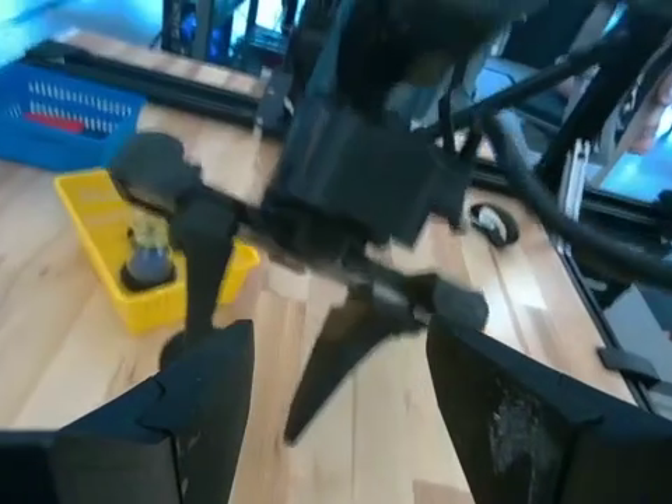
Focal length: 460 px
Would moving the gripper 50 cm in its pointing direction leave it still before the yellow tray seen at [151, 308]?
No.
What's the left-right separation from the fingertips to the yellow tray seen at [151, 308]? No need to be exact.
Around 0.12 m to the left.
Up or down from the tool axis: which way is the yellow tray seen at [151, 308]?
The gripper should go down.
